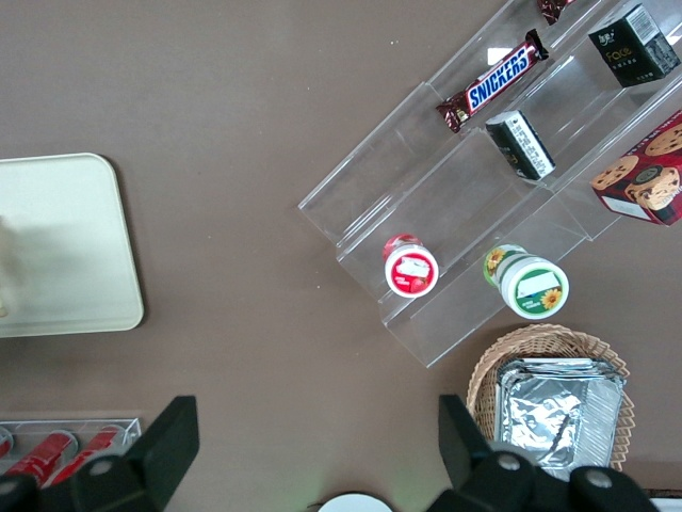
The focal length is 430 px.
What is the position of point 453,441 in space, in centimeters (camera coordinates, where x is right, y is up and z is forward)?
(3.0, -5.4, 12.1)

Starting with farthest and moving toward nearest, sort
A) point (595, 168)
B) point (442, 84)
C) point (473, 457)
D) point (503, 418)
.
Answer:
1. point (503, 418)
2. point (442, 84)
3. point (595, 168)
4. point (473, 457)

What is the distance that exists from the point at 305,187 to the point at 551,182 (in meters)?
0.305

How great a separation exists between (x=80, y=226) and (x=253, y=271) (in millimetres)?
248

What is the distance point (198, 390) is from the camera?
669mm

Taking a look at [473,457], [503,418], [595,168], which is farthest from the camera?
[503,418]

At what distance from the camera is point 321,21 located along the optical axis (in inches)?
20.57

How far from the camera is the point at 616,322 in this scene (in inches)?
23.77

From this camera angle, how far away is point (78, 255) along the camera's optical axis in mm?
608

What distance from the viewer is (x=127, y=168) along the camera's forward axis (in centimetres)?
57.6

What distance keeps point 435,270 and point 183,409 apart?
0.286 meters

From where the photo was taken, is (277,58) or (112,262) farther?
(112,262)

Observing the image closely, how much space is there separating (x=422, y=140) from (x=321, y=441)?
479 millimetres

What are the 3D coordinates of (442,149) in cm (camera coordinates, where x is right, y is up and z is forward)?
(12.5, 13.5, 55.3)

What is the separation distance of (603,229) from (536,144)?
0.491 feet

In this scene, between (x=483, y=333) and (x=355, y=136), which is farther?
(x=483, y=333)

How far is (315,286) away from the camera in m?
0.607

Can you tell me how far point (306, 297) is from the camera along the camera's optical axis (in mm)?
611

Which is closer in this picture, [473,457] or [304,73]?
[473,457]

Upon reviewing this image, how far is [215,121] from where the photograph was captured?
0.556 meters

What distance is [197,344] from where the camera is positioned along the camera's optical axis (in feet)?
2.087

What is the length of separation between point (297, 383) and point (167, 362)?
20.0cm

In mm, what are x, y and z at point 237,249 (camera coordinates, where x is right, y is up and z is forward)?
(-156, 5, 597)
